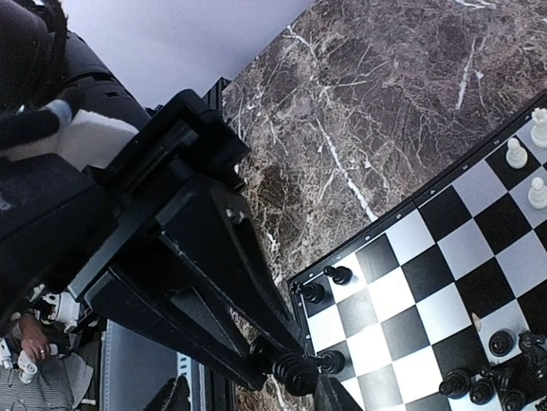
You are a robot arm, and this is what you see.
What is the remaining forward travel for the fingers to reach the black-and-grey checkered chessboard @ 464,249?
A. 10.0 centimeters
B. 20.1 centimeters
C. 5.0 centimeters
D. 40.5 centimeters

A

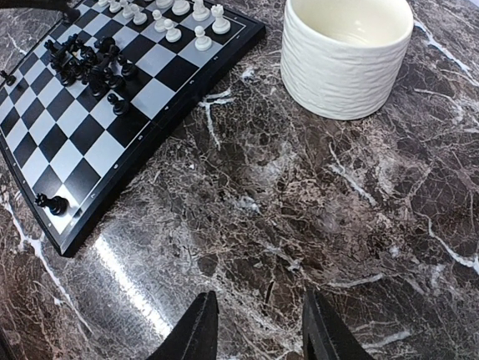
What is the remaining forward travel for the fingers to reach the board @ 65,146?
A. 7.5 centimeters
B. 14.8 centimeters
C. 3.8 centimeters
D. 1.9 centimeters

B

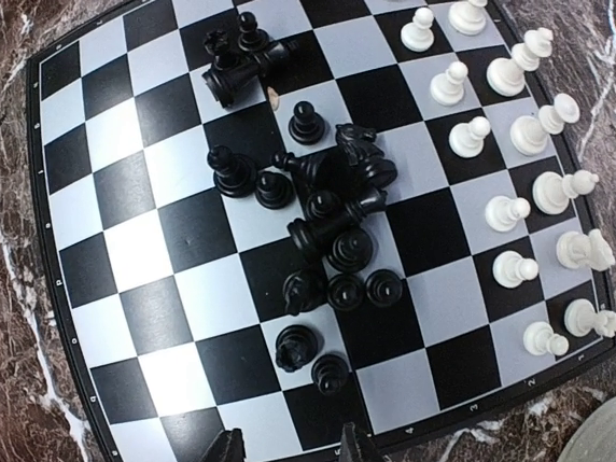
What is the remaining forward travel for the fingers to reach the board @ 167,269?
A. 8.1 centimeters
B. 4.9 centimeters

A

